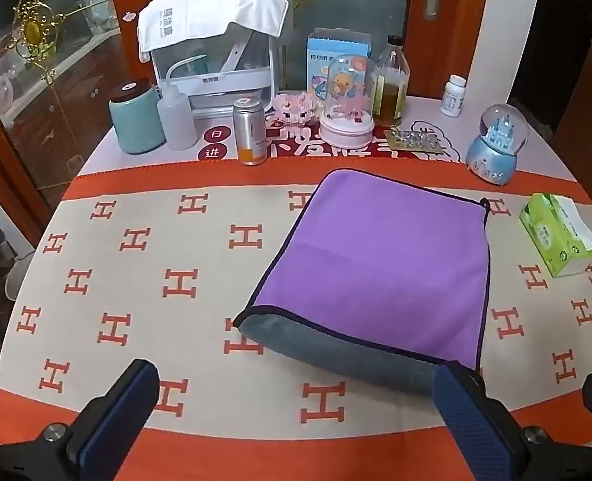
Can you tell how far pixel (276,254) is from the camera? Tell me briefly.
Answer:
The depth of pixel (276,254) is 441 mm.
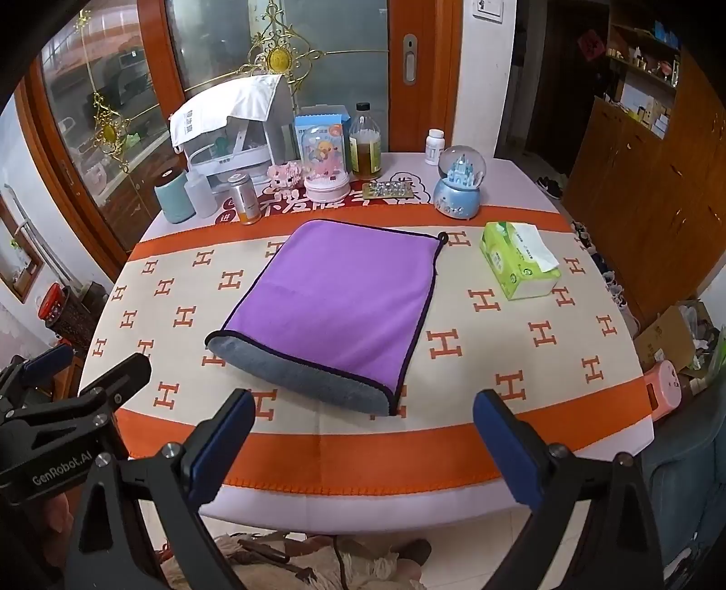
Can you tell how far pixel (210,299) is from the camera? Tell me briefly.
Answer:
The depth of pixel (210,299) is 450 mm.
